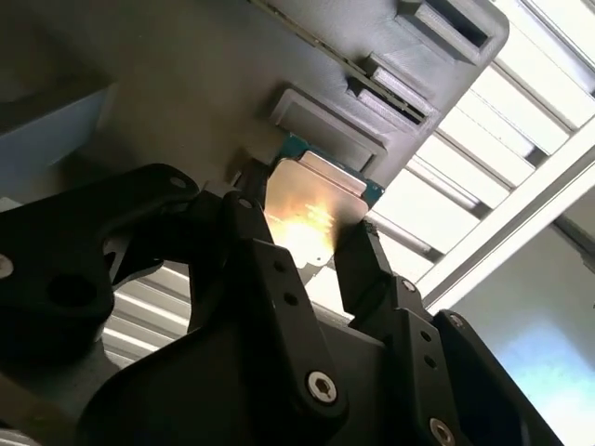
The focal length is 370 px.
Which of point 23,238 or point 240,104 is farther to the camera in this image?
point 240,104

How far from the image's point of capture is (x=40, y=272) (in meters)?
0.061

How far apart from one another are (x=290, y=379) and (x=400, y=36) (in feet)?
0.508

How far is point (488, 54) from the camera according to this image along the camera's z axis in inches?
5.71

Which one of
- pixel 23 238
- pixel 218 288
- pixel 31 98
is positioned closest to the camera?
pixel 23 238

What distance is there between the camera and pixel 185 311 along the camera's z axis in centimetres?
25.8

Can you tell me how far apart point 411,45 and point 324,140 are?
0.184ft

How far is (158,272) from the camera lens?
240 millimetres

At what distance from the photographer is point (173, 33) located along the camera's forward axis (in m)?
0.160

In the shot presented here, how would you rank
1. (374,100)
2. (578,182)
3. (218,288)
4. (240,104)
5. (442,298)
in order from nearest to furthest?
1. (218,288)
2. (374,100)
3. (240,104)
4. (578,182)
5. (442,298)

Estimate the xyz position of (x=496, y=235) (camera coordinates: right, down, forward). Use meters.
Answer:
(0.125, 0.008, 0.228)

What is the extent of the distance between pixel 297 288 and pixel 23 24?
0.565ft

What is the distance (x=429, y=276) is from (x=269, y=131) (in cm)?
14.4

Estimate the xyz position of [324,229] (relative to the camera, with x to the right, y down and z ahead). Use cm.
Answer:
(1.1, 0.3, 15.1)

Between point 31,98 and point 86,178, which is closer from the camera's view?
point 31,98

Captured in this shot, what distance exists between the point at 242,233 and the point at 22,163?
0.086 m

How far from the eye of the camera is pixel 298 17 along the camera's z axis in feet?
0.516

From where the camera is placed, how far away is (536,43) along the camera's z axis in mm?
171

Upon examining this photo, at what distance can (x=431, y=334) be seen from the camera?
94 mm

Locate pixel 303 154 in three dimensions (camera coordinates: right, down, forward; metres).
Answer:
(0.002, -0.024, 0.133)

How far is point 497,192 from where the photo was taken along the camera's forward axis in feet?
0.695

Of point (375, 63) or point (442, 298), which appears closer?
point (375, 63)

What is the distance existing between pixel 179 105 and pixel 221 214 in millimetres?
94
